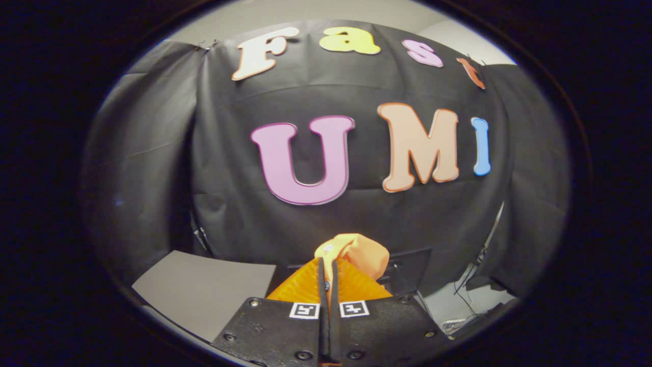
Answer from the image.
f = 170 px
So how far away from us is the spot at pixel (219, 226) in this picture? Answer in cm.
54.0
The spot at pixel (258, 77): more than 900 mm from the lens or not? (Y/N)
N
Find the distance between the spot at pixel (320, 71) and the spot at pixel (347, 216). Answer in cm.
56.1
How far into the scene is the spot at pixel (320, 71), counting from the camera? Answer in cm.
41.0
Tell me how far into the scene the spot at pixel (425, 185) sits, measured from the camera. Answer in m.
0.508
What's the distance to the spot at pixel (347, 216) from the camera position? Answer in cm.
53.3
